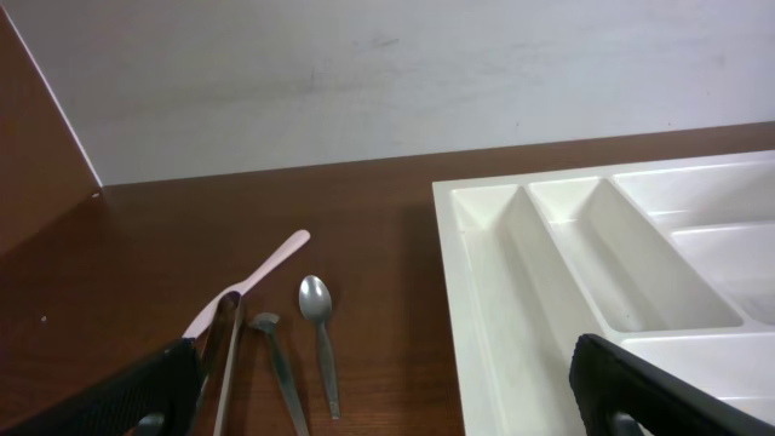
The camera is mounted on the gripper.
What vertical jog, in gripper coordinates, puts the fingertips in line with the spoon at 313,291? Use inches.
5.1 down
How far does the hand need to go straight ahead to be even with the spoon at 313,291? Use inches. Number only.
7.9
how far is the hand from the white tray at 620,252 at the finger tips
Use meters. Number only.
0.339
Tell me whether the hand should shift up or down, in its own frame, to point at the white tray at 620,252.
down
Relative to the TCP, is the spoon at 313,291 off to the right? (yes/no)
no
